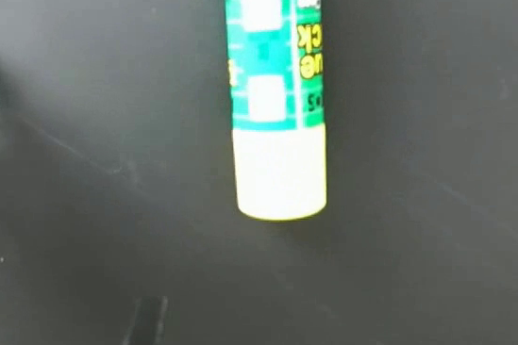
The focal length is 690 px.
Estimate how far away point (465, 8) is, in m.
0.234
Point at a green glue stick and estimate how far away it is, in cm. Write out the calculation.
Pixel: (277, 152)
Endpoints: (228, 62), (322, 60)
Size in pixels = sqrt((322 - 228)**2 + (62 - 60)**2) = 94 px
Actual size ~ 2.9 cm
Depth = focal length * actual size / size in pixels = 690 * 2.9 / 94 = 21.3 cm
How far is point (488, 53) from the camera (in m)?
0.239
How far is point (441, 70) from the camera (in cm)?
24.1
